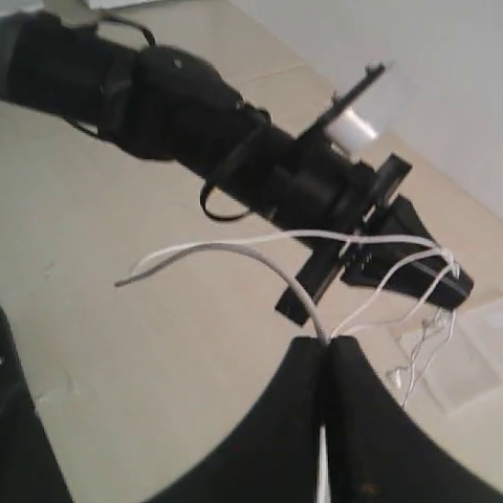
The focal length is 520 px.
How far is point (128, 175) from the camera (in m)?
0.85
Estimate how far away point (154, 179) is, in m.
0.85
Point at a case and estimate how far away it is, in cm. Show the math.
Pixel: (501, 346)
Opposite edges: (458, 319), (500, 386)
Span in the image = sqrt((500 - 458)^2 + (386 - 319)^2) = 79 px
True span ≈ 10.2 cm
Depth = focal length * true span / span in the image = 520 * 10.2 / 79 = 67.1 cm
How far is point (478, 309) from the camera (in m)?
0.73
